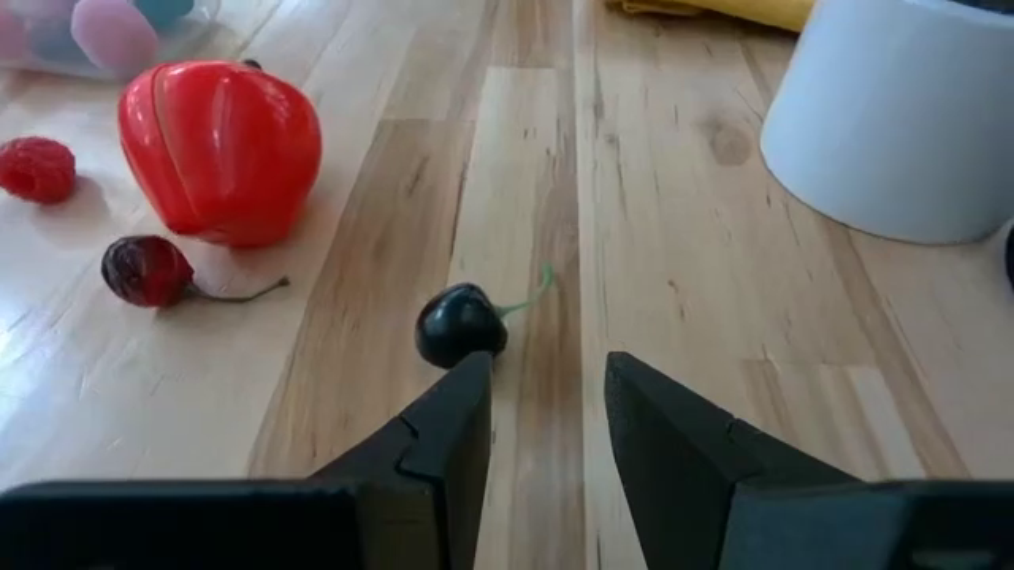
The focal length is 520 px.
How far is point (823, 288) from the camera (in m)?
0.169
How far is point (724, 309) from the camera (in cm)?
16.4
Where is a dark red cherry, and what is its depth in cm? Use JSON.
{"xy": [146, 269], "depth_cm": 15.4}
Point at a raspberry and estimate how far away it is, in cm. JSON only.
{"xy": [35, 167], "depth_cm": 18.6}
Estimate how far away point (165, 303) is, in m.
0.161
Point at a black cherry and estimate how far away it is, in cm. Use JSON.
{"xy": [461, 323], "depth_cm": 13.8}
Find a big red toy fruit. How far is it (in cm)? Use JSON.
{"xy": [222, 149], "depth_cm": 15.2}
